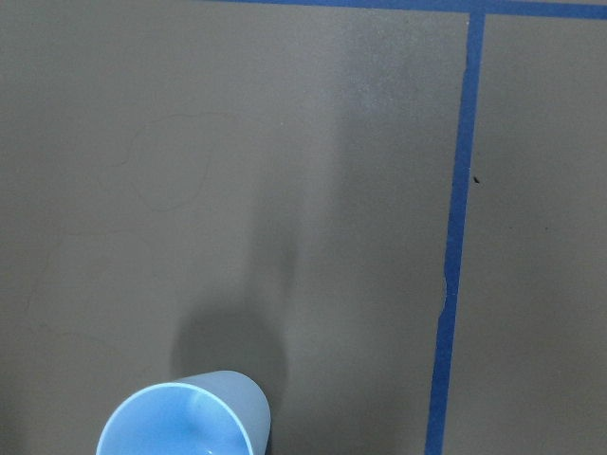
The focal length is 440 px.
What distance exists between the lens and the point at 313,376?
277mm

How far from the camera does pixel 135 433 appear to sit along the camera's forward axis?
22.8cm

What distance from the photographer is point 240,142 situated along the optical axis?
0.990ft

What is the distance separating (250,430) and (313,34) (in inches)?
9.93

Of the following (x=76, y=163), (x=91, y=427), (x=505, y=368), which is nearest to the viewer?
(x=505, y=368)

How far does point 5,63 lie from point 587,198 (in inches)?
16.68

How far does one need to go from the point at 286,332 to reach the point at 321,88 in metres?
0.17

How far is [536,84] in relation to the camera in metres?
0.28

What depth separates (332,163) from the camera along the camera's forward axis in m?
0.29

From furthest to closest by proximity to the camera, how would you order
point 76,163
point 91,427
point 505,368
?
point 76,163 → point 91,427 → point 505,368

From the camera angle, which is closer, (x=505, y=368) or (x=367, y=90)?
(x=505, y=368)

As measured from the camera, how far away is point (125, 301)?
0.30 m

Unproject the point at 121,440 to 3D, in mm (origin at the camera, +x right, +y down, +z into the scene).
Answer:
(-91, 107, 218)

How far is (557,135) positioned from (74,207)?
12.94 inches

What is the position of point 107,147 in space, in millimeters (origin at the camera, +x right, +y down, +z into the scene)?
(-141, -57, 314)

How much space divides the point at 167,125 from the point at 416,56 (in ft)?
0.58

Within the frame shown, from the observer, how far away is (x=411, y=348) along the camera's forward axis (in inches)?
10.69

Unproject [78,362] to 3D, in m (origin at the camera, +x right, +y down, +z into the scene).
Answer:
(-0.154, 0.093, 0.298)

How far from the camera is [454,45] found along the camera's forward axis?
29.0 centimetres

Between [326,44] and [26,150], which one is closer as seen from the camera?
[326,44]

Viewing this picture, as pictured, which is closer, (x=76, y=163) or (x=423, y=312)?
(x=423, y=312)

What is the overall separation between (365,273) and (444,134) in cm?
10.4

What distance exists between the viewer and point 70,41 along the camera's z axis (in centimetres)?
32.9
